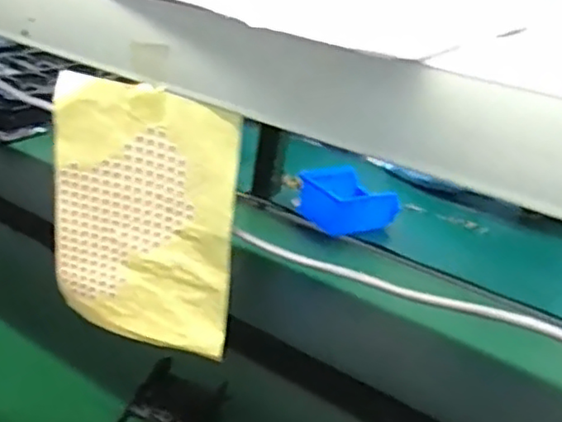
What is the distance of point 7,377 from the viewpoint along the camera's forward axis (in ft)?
2.43

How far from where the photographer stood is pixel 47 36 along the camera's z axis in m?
0.40

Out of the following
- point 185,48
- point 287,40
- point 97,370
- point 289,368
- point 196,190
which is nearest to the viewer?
point 287,40

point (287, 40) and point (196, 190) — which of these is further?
point (196, 190)

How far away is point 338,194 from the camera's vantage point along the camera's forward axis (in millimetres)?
1114

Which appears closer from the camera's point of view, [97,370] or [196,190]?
[196,190]

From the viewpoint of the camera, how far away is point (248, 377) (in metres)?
0.81

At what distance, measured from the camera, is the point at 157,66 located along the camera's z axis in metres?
0.37

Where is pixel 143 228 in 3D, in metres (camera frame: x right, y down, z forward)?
(-0.089, 0.012, 0.416)

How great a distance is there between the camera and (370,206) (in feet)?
3.61

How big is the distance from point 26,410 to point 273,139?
0.57 meters

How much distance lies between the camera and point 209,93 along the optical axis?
0.36 meters

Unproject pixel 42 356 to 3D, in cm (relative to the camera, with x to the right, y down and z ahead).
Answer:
(-29.2, 17.9, 77.9)

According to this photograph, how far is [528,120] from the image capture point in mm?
281

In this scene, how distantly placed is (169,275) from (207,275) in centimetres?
2.8

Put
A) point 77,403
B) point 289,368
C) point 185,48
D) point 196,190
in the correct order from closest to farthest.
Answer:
point 185,48 → point 196,190 → point 77,403 → point 289,368

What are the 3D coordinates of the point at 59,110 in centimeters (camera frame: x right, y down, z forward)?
(-13.7, -6.2, 39.0)

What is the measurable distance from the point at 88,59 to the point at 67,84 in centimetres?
2.1

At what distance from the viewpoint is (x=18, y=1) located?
394mm

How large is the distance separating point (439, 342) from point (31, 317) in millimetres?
620

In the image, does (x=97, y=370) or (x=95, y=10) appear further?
(x=97, y=370)

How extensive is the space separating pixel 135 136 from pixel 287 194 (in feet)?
2.53

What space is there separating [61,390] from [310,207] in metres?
0.52
